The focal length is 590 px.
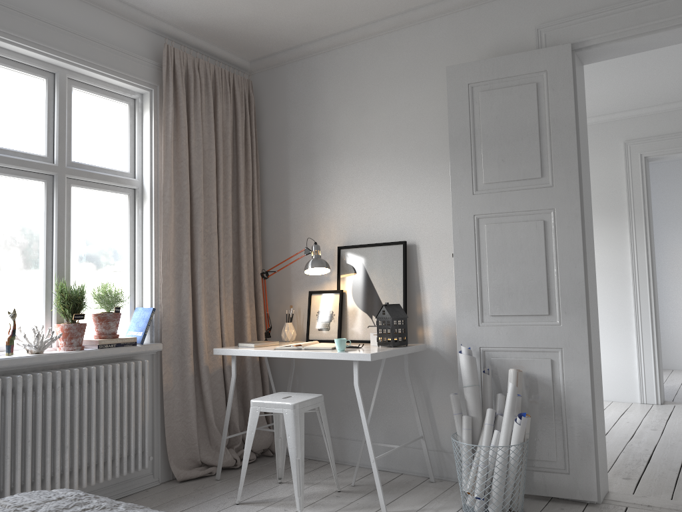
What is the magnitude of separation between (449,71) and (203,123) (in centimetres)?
160

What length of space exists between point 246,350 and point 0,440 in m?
1.26

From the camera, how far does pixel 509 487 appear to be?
9.24 ft

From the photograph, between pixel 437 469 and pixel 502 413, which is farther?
pixel 437 469

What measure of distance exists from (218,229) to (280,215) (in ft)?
1.62

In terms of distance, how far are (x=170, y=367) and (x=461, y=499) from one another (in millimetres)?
1801

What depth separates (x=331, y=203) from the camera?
12.9ft

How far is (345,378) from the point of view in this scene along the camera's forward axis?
381 cm

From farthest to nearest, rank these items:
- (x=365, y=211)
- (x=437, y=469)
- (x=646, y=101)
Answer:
(x=646, y=101) > (x=365, y=211) > (x=437, y=469)

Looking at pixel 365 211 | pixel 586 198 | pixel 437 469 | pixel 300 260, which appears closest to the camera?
pixel 586 198

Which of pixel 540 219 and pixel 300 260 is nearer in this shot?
pixel 540 219

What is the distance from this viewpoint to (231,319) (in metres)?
3.88

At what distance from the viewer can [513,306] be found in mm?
3124

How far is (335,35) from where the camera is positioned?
3885 millimetres

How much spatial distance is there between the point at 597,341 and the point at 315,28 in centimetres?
254

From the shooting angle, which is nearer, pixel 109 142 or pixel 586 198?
pixel 586 198

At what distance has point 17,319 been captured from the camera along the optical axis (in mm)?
2977

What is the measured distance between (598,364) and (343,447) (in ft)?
5.36

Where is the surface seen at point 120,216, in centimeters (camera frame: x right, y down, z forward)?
(-132, -22, 352)

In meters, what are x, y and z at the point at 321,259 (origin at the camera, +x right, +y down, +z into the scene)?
(-0.12, 0.04, 3.68)

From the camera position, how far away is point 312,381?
3947 millimetres

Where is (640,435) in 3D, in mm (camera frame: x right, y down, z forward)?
(2190, 1328, 4321)

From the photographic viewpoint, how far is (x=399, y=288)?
3.55m
